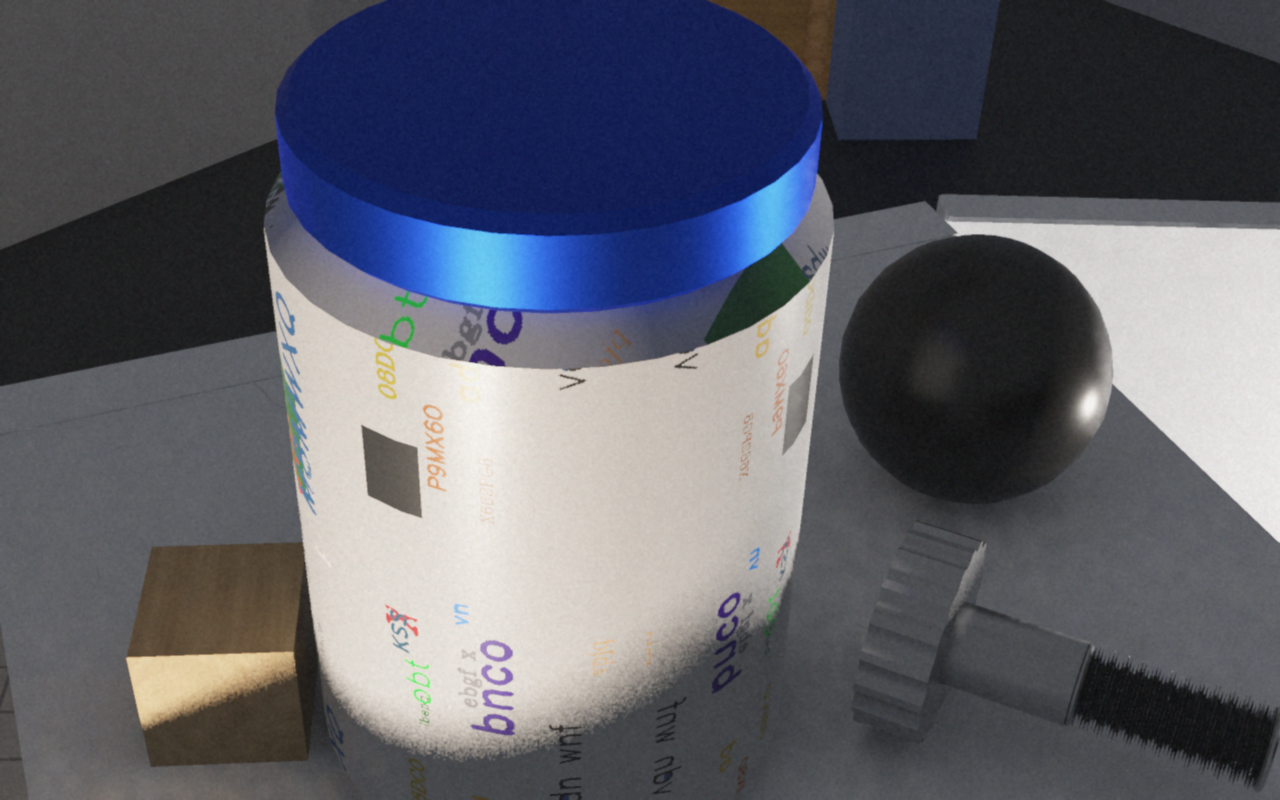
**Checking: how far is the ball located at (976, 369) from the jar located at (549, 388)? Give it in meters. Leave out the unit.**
0.134

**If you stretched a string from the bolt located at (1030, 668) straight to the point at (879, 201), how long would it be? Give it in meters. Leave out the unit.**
2.977

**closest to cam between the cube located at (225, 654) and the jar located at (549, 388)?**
jar

